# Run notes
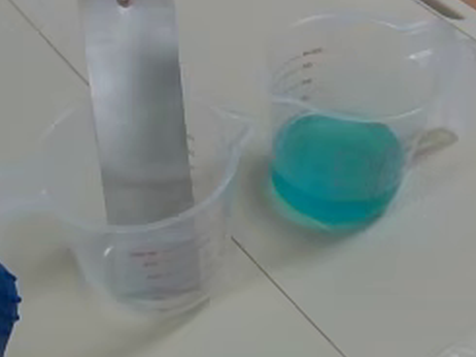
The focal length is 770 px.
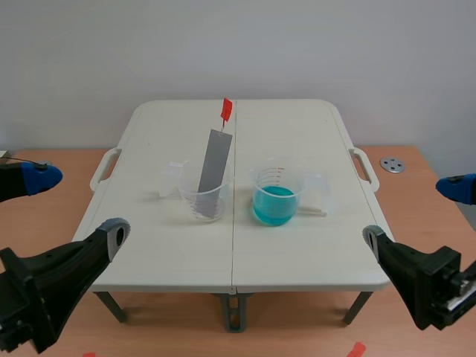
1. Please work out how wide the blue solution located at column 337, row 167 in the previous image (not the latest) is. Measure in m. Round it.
0.07 m
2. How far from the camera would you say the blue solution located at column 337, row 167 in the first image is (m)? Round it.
0.41 m
